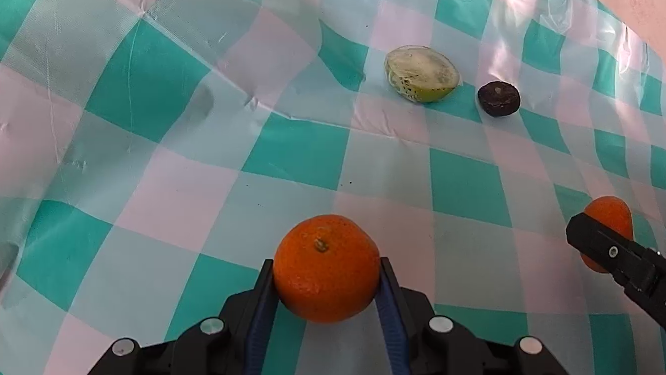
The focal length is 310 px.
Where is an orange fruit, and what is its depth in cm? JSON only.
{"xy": [325, 261], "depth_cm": 10.0}
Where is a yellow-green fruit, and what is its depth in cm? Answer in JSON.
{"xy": [422, 75], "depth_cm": 22.1}
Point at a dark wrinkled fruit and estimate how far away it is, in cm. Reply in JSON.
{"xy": [499, 99], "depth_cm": 23.9}
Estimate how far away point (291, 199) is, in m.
0.162
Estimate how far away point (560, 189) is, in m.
0.198
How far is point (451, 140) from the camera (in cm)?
21.6
